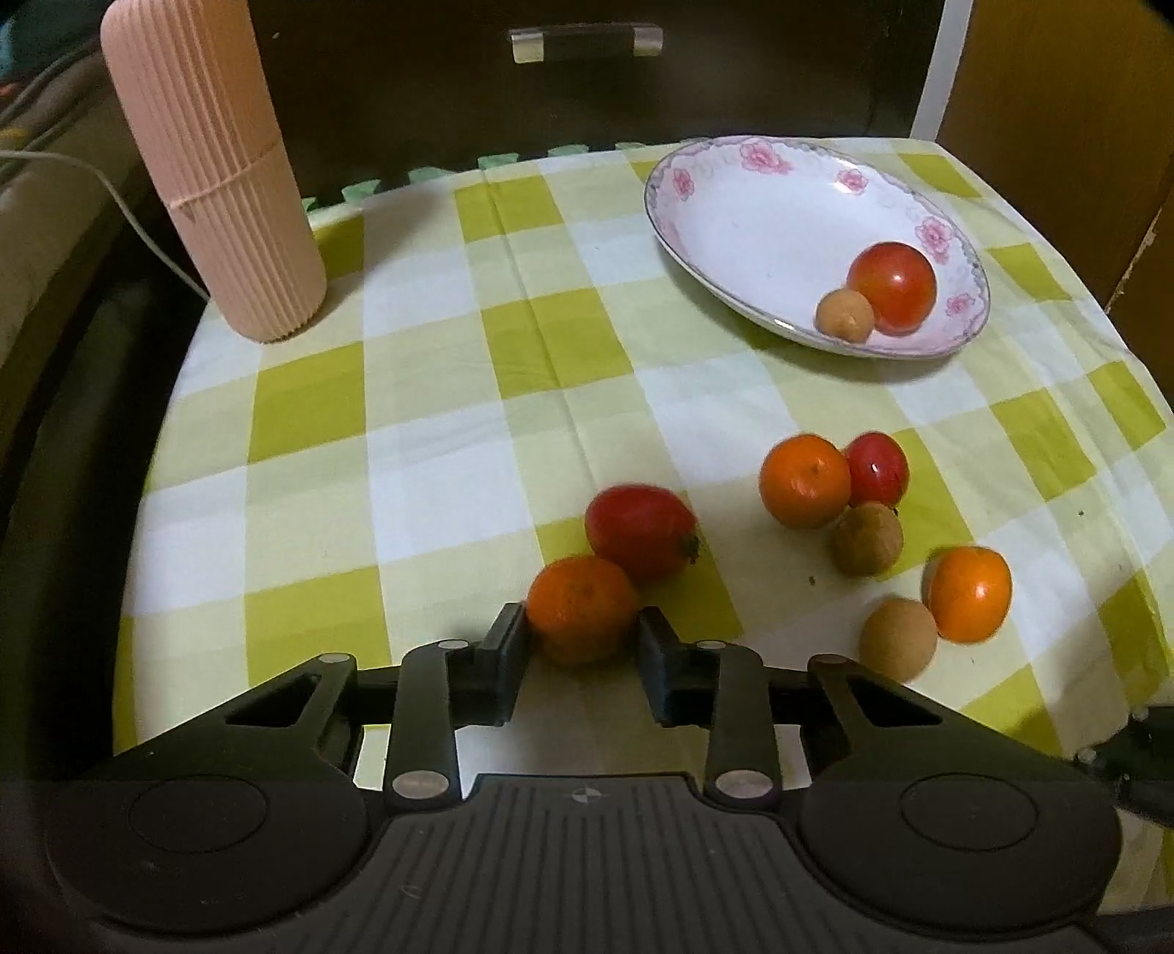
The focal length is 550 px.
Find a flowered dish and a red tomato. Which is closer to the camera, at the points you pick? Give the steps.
Flowered dish: pixel (742, 221), depth ≈ 25.7 cm
Red tomato: pixel (639, 533), depth ≈ 15.7 cm
Comparison: 15.7 < 25.7
Answer: red tomato
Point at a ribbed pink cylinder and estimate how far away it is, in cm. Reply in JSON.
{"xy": [213, 177], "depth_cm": 14.4}
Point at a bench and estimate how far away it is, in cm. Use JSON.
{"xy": [412, 412], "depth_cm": 20.7}
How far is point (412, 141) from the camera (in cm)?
28.0
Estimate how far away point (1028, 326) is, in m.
0.235
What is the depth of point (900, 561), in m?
0.176
